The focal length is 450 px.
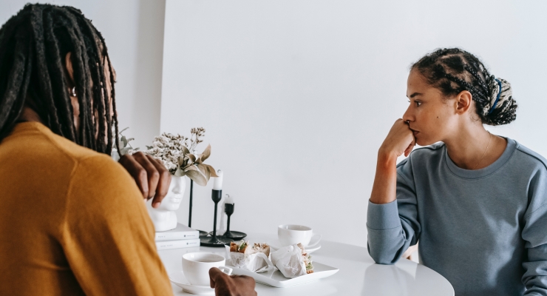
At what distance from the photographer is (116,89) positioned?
2357mm

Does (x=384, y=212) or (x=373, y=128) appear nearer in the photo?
(x=384, y=212)

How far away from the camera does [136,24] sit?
2.38m

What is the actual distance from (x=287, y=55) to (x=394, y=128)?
117 centimetres

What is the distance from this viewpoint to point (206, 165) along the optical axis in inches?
56.6

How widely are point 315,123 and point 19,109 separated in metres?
2.11

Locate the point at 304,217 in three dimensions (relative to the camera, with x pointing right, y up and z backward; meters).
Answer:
(0.18, -0.41, -2.67)

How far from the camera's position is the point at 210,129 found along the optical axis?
2.48 m

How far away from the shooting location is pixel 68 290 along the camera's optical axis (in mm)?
570

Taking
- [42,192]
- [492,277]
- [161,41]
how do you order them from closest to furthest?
[42,192], [492,277], [161,41]

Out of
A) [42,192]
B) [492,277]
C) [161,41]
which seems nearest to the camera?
[42,192]

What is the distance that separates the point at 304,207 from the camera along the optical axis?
2.67 m

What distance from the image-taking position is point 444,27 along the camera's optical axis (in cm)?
274

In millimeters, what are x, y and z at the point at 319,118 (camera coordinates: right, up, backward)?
(271, 171, -2660)

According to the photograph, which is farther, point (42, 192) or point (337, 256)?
point (337, 256)

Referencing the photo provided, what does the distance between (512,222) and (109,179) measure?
50.0 inches

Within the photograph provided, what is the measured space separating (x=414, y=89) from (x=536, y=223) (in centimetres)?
54

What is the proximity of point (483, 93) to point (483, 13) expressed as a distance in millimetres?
1539

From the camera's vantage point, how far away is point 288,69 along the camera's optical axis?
2596mm

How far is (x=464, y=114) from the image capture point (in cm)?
148

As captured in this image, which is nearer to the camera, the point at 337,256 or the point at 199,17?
the point at 337,256

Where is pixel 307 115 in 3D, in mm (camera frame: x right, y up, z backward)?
(196, 187, -2641)

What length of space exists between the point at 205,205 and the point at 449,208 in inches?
55.1
